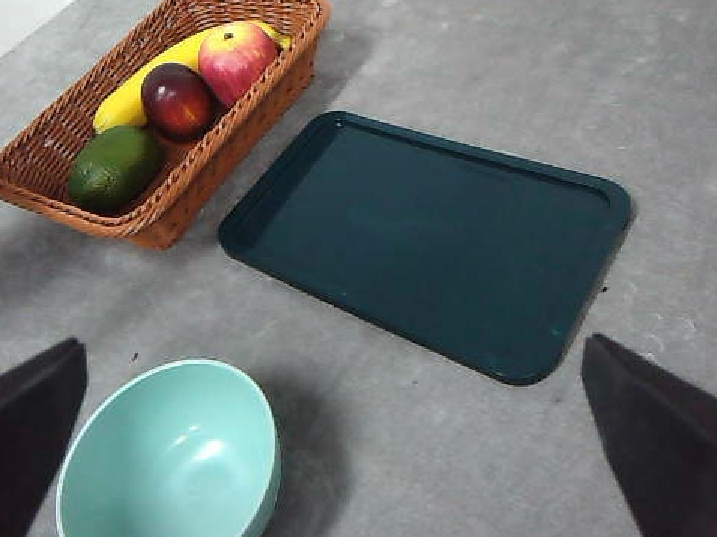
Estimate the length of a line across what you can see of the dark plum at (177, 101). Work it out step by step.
True size ≈ 5.8 cm
Edges: (148, 121), (203, 84)
Size in pixels = √((203 − 148)² + (121 − 84)²) = 66 px
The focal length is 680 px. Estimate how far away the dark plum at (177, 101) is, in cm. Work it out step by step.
Depth = focal length × true size / size in pixels = 680 × 5.8 / 66 = 59.8 cm
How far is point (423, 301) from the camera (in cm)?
44.1
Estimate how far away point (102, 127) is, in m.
0.605
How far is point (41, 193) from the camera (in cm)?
59.4
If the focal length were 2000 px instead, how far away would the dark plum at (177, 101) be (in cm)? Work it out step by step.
Depth = focal length × true size / size in pixels = 2000 × 5.8 / 66 = 175.8 cm
